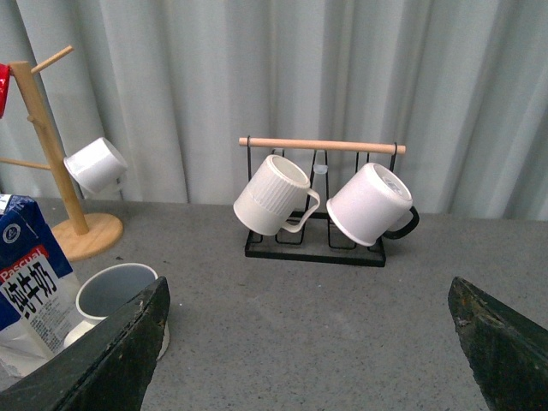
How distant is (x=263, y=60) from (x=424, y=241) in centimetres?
41.8

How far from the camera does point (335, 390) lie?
362 millimetres

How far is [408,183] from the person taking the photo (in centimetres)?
69.1

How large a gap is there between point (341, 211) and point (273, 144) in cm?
14.4

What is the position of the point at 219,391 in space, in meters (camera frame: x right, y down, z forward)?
(-0.059, 0.194, 0.361)

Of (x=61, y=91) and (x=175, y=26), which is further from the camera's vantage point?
(x=61, y=91)

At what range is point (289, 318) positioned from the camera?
0.447 meters

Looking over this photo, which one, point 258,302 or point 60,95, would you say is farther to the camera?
point 60,95

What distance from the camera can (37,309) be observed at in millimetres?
315

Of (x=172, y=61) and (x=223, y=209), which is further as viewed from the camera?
(x=223, y=209)

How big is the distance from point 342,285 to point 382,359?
0.126 m

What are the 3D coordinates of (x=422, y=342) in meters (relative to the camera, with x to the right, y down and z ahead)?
(0.181, 0.162, 0.414)

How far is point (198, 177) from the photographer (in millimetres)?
698

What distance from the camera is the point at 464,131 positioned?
0.599 m

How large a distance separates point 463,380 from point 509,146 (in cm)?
43.2

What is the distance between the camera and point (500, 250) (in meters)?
0.576

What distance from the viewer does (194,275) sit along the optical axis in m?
0.520

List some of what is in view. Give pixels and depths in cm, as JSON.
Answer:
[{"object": "cup", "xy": [116, 292], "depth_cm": 39.0}]
